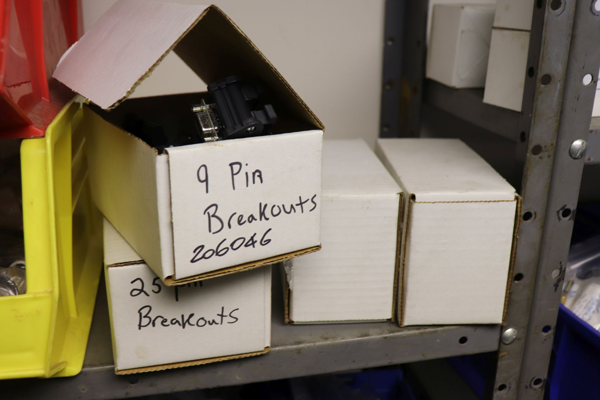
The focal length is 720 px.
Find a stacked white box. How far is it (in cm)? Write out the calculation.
Location: (350, 242)
Opposite edges: (336, 319), (367, 145)
Size in the image = sqrt((367 - 336)^2 + (319 - 145)^2) = 177 px
Actual size ≈ 15.3 cm
Distance = focal length * actual size / size in the image = 720 * 15.3 / 177 = 62.2 cm
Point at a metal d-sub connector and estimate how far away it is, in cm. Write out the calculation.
Location: (206, 121)
Opposite edges: (202, 100), (213, 141)
Size in the image = sqrt((213 - 202)^2 + (141 - 100)^2) = 42 px
Actual size ≈ 3.1 cm
Distance = focal length * actual size / size in the image = 720 * 3.1 / 42 = 53.1 cm
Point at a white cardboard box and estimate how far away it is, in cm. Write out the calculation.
Location: (452, 232)
Opposite edges: (435, 138), (464, 322)
Size in the image = sqrt((464 - 435)^2 + (322 - 138)^2) = 186 px
Actual size ≈ 15.9 cm
Distance = focal length * actual size / size in the image = 720 * 15.9 / 186 = 61.5 cm
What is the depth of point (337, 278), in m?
0.625
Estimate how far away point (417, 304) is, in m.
0.630
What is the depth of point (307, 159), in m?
0.532
